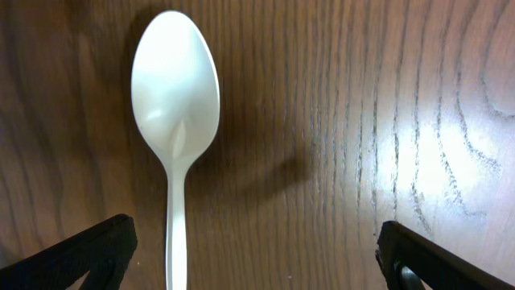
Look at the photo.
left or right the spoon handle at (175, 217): Left
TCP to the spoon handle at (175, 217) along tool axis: 3 cm
